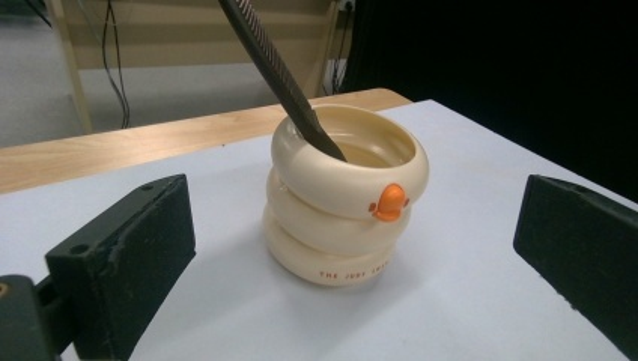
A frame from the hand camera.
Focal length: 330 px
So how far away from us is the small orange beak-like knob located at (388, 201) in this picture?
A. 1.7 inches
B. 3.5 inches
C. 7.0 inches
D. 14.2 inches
C

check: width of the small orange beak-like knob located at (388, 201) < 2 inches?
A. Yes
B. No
A

